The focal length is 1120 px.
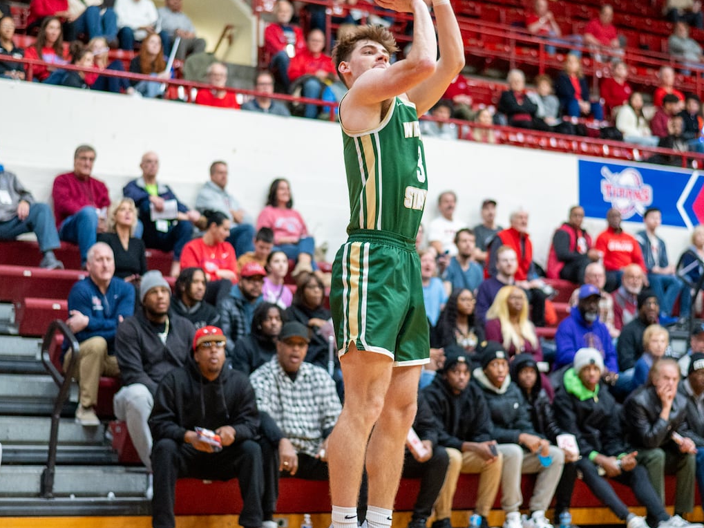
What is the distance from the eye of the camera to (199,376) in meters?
7.37

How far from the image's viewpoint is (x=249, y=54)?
43.7 ft

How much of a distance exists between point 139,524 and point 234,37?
25.3 ft

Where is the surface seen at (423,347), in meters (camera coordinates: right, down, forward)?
(0.27, 0.31, 4.20)

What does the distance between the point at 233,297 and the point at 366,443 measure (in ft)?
15.6

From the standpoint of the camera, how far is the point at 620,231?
39.7ft

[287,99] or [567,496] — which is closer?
[567,496]

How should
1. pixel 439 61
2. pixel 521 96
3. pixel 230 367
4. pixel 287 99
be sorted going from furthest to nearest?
pixel 521 96
pixel 287 99
pixel 230 367
pixel 439 61

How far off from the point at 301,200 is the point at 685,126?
5.62 m

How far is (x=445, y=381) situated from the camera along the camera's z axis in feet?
27.5

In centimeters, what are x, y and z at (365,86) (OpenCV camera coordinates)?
(5, -64, 401)

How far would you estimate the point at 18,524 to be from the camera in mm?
6781

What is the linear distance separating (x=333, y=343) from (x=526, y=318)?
192cm

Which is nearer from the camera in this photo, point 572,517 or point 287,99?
point 572,517

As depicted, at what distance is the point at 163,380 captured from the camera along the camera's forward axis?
728 centimetres

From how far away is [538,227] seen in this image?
12428 millimetres

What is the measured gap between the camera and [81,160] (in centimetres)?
990

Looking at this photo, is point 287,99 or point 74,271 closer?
point 74,271

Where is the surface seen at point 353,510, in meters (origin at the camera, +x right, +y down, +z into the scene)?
(0.01, 0.87, 4.01)

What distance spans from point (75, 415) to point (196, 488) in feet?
3.57

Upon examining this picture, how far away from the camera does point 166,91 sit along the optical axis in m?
11.2

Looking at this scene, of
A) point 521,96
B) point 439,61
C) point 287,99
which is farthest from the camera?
point 521,96

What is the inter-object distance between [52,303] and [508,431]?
3.57 m
